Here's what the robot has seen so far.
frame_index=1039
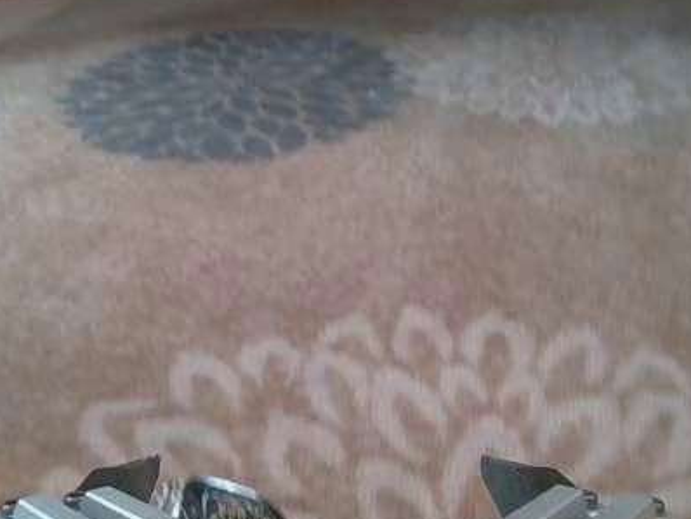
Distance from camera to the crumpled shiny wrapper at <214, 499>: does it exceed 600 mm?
Nope

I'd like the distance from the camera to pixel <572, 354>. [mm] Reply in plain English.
From where the picture was taken, pixel <572, 354> is about 399 mm away.

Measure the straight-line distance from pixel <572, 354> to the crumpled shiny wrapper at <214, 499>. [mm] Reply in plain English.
In the real scene, pixel <572, 354> and the crumpled shiny wrapper at <214, 499> are separated by 233 mm, point to point.

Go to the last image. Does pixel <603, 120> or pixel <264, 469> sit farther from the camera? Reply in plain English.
Between pixel <603, 120> and pixel <264, 469>, the one lying at greater depth is pixel <603, 120>.

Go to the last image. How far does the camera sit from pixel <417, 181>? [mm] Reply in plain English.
The camera's distance to pixel <417, 181> comes out to 567 mm.

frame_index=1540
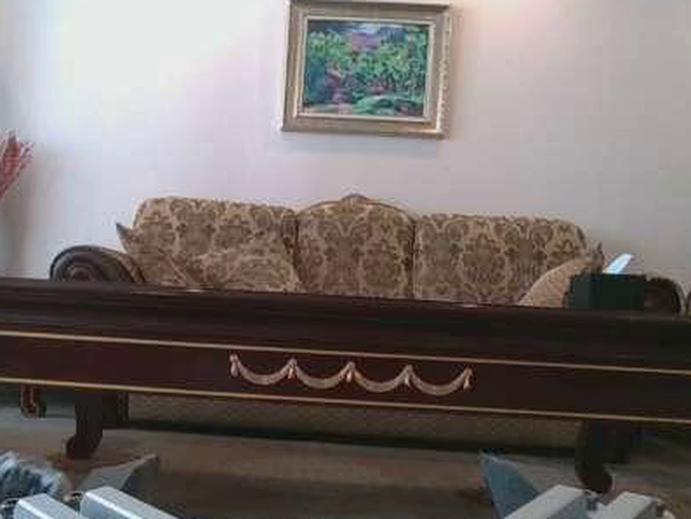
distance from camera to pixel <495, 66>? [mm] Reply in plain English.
The depth of pixel <495, 66> is 3575 mm.

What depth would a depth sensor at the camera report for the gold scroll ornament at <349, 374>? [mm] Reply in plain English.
Judging by eye, the gold scroll ornament at <349, 374> is 1334 mm from the camera.

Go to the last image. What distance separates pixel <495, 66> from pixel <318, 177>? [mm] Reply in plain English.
Pixel <495, 66> and pixel <318, 177> sit about 1048 mm from each other.

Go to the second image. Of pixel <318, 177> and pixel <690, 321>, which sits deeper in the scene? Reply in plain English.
Between pixel <318, 177> and pixel <690, 321>, the more distant from the lens is pixel <318, 177>.

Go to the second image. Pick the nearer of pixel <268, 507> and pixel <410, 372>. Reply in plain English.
In the comparison between pixel <268, 507> and pixel <410, 372>, the closer to the camera is pixel <410, 372>.

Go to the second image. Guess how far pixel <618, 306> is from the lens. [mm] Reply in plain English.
Looking through the camera, pixel <618, 306> is about 1529 mm away.

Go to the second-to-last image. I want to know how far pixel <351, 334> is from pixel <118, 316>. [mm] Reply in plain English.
A string stretched from pixel <351, 334> to pixel <118, 316> would measure 149 mm.

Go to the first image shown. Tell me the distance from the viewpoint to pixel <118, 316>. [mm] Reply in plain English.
The depth of pixel <118, 316> is 425 mm.

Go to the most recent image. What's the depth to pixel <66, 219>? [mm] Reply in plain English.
The depth at pixel <66, 219> is 3431 mm.

